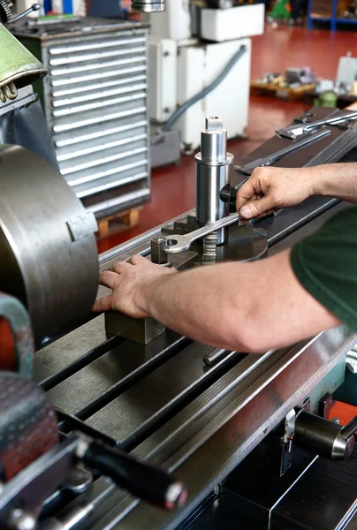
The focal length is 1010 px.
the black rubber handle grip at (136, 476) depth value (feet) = 3.8
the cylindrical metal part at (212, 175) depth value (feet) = 5.3
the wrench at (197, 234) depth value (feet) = 5.3
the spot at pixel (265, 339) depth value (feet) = 4.4
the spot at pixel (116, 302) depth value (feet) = 4.9
